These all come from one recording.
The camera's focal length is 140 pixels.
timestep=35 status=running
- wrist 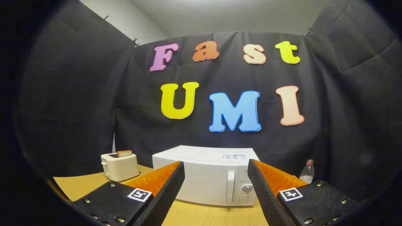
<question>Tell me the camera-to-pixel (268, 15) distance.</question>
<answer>Depth: 1.56 m.</answer>
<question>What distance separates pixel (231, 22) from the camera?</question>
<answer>The camera is 2.02 m from pixel (231, 22).</answer>
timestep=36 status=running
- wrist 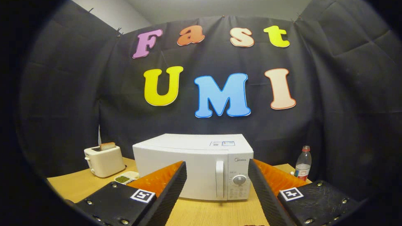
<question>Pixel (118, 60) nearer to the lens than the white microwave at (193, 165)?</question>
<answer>No.</answer>
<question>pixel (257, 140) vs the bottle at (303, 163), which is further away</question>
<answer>Looks like pixel (257, 140).</answer>
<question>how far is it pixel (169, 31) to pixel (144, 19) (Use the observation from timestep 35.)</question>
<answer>0.78 m or so.</answer>
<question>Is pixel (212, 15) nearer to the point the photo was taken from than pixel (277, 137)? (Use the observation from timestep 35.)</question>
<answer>No.</answer>
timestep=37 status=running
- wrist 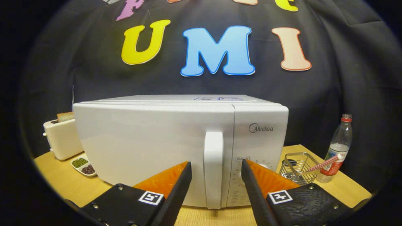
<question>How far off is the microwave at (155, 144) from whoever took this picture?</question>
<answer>0.15 m or so.</answer>
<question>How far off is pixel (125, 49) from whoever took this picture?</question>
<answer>Maybe 0.61 m.</answer>
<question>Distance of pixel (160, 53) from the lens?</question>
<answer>About 0.59 m.</answer>
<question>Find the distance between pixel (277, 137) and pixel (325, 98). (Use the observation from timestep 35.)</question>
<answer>0.46 m or so.</answer>
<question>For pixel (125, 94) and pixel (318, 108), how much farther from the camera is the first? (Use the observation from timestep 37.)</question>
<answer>Estimated 0.21 m.</answer>
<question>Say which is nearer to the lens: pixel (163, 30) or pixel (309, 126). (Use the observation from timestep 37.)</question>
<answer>The closer one is pixel (309, 126).</answer>
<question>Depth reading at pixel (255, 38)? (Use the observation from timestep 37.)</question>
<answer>Roughly 0.51 m.</answer>
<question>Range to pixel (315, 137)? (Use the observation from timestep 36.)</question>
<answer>Maybe 0.55 m.</answer>
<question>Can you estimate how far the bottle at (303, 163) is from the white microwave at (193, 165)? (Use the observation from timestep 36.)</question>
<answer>Just about 0.37 m.</answer>
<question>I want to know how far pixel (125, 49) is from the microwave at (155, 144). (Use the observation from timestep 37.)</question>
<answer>Around 0.76 m, point to point.</answer>
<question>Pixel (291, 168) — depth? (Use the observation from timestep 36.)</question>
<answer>It's about 0.52 m away.</answer>
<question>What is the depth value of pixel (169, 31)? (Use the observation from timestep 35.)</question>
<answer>Pixel (169, 31) sits about 2.57 m away.</answer>
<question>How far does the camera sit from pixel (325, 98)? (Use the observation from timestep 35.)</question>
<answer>The depth is 0.59 m.</answer>
